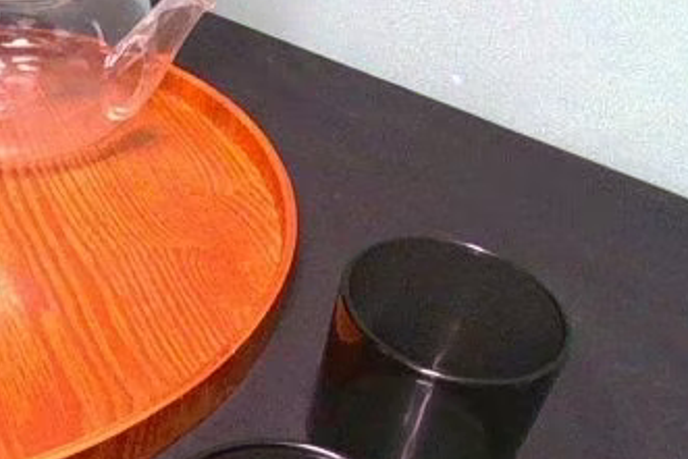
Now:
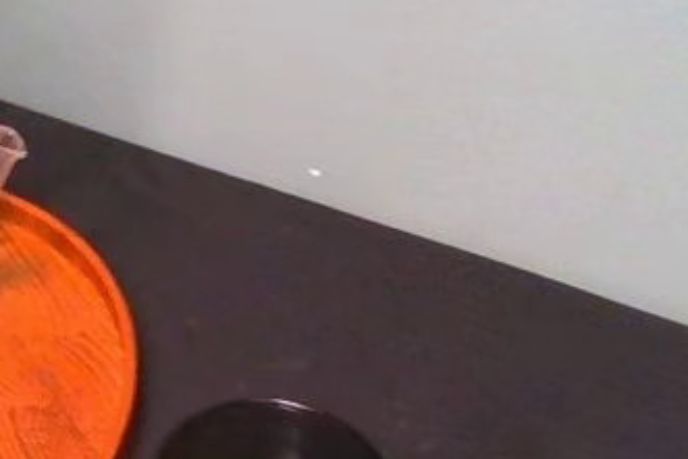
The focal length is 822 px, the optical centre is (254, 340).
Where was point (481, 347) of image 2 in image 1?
[618, 250]
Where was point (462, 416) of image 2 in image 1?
[599, 305]
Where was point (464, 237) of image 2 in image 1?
[602, 153]
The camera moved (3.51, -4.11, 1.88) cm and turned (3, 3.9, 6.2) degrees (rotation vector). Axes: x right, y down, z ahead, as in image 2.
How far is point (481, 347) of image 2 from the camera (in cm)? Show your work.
Same point in image 1: (618, 250)
Lens distortion: small
With the camera's turn undone = (618, 250) rotated by (-3, -3.9, -6.2) degrees = (542, 261)
Parallax in y = 261 - 347 = -86 px
Pixels from centre = 261 - 340 = -79 px
Depth = (focal length * move down - pixels from centre * move ahead) / parallax = (822 * (-4.11) - (-79) * 1.88) / (-86) = (-3378.42 - (-148.52)) / (-86) = -3229.9 / (-86) = 37.6 cm
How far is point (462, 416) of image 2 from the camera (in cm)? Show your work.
Same point in image 1: (599, 305)
Lens distortion: small
With the camera's turn undone = (599, 305) rotated by (-3, -3.9, -6.2) degrees = (531, 315)
Parallax in y = 315 - 416 = -101 px
Pixels from centre = 315 - 340 = -25 px
Depth = (focal length * move down - pixels from centre * move ahead) / parallax = (822 * (-4.11) - (-25) * 1.88) / (-101) = (-3378.42 - (-47)) / (-101) = -3331.42 / (-101) = 33.0 cm
